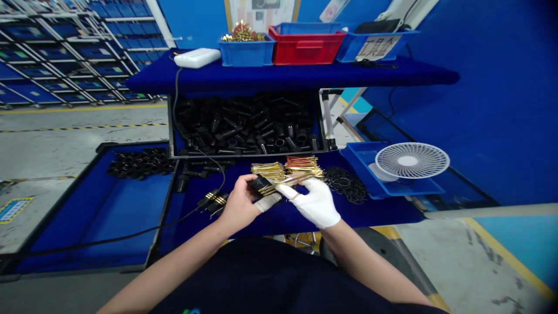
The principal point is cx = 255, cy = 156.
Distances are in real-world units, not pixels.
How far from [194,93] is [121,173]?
24.56 inches

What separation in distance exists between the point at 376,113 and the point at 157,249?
3.734 feet

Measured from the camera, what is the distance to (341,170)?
1.911 ft

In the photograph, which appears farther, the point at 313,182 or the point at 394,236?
the point at 394,236

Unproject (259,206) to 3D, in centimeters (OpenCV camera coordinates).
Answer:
(0.8, 12.3, 25.2)

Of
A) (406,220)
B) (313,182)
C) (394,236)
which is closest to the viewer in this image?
(313,182)

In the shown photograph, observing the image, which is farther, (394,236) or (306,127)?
(394,236)

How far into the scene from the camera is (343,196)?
51.1 centimetres

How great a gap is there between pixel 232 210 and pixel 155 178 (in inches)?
27.61

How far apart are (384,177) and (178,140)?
85.0cm

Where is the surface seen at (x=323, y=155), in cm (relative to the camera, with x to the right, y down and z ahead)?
(37.0, -0.7, 72.7)

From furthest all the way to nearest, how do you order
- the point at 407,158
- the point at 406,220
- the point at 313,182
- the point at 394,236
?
the point at 394,236 > the point at 406,220 > the point at 407,158 > the point at 313,182

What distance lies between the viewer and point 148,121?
2.494 m

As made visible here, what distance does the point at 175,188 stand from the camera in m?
0.544

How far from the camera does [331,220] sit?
0.227 m

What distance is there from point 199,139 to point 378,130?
2.740 ft

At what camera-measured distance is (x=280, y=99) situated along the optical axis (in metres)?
0.560

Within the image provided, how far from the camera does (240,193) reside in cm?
26.4

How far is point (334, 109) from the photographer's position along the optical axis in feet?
8.547

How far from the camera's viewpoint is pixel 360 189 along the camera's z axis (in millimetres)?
503

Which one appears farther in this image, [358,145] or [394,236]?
[394,236]

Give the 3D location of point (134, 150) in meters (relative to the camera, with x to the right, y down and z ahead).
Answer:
(-0.665, -0.039, 0.751)

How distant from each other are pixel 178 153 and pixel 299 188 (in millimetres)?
491
